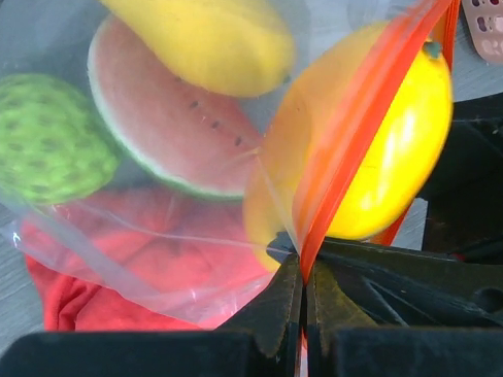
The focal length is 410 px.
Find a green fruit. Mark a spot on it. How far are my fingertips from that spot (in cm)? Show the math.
Where the fingertips would meet: pixel (302, 263), depth: about 14.9 cm
Green fruit: pixel (47, 152), depth: about 25.6 cm
Forward = object depth - fingertip depth = 25.6 - 14.9 = 10.7 cm
Right of the fingertips: about -16.4 cm
Down from the fingertips: about -5.8 cm
Straight-line distance = sqrt(forward^2 + right^2 + down^2) = sqrt(10.7^2 + (-16.4)^2 + (-5.8)^2) = 20.4 cm
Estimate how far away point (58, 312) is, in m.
0.285
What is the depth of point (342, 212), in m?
0.140
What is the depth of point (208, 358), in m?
0.033
